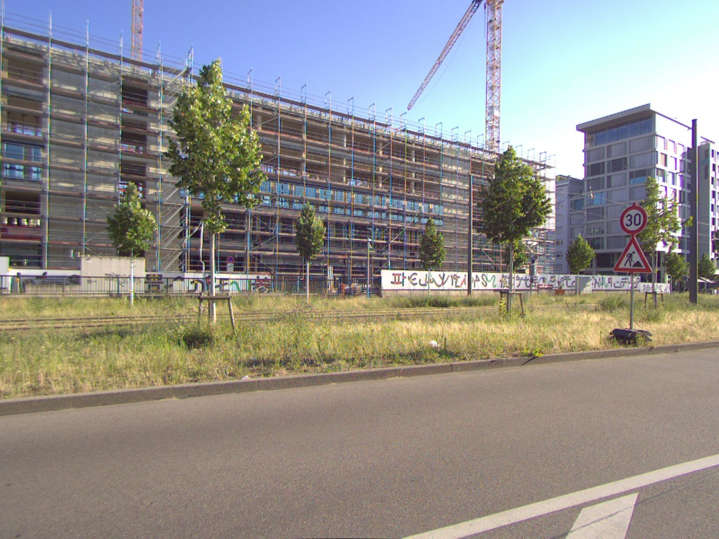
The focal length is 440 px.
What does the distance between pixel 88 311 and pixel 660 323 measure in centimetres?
1937

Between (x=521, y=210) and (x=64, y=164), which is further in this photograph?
(x=64, y=164)

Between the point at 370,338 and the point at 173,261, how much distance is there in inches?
1483

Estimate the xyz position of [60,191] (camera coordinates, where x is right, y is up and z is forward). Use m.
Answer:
(-24.73, 6.22, 36.05)

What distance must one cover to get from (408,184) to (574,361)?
174 feet

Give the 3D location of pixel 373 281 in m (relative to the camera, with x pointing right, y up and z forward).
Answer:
(1.63, -1.36, 50.86)

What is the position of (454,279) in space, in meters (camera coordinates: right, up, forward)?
(11.45, -1.12, 53.84)

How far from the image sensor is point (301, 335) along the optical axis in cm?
860

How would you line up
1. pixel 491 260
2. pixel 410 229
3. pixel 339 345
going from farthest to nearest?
pixel 491 260 > pixel 410 229 > pixel 339 345

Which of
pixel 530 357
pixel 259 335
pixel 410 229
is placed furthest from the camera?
pixel 410 229

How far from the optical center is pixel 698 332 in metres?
10.7

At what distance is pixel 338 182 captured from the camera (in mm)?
51195

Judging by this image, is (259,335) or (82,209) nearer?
(259,335)

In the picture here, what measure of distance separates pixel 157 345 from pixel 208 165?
3752 millimetres

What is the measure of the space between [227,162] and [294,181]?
42.4m

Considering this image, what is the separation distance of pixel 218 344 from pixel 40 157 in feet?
127

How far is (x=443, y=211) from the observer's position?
60.2 metres

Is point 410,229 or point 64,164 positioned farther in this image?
point 410,229

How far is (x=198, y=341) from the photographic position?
8.78 meters

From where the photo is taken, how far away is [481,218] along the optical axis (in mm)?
14345

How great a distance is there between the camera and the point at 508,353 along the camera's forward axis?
7463 millimetres

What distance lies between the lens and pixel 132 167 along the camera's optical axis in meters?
44.5

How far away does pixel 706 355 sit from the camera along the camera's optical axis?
8714 mm
